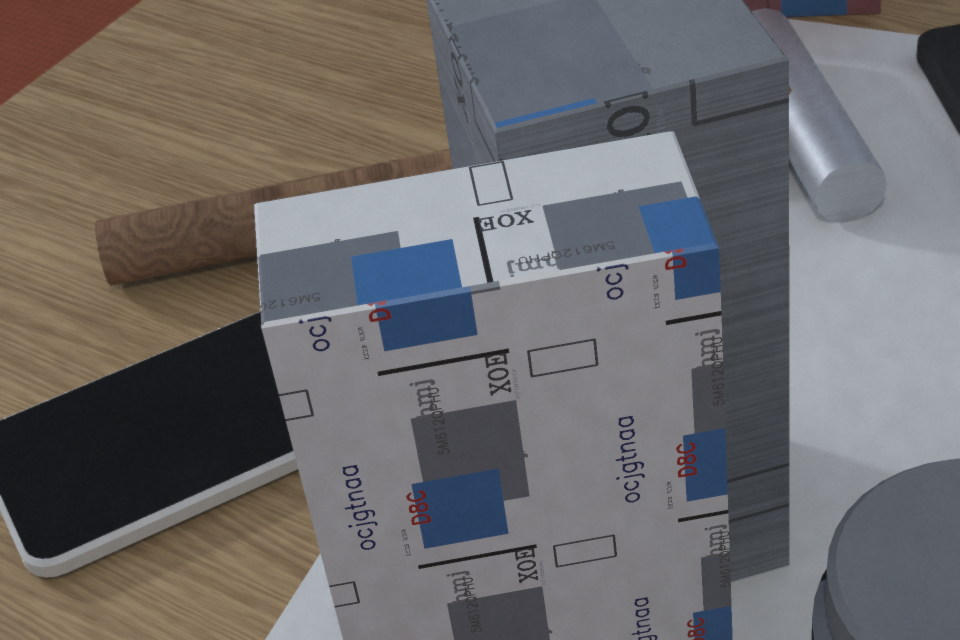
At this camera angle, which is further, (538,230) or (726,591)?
(726,591)

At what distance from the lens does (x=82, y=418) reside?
600 mm

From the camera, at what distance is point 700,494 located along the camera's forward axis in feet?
1.26

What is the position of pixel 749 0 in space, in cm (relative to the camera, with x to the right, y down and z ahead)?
(11.5, -13.6, 75.2)

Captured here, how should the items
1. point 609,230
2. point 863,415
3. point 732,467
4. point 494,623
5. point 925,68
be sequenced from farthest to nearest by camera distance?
point 925,68, point 863,415, point 732,467, point 494,623, point 609,230

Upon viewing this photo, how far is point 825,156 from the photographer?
63.5 centimetres

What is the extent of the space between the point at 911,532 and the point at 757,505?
10.7 cm

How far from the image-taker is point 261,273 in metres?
0.35

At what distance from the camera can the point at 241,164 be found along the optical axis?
720mm

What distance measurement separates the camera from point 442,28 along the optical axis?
0.44 meters

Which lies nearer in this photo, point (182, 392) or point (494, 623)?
point (494, 623)

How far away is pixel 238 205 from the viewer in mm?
654

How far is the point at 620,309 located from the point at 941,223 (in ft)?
1.06

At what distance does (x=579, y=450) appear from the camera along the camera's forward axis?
0.37 metres

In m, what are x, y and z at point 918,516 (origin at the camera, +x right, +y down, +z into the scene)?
(0.100, 0.045, 0.403)

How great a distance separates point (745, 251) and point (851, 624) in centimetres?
10.4

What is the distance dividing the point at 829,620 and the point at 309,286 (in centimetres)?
14.5

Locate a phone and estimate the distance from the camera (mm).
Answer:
(142, 449), 585 mm
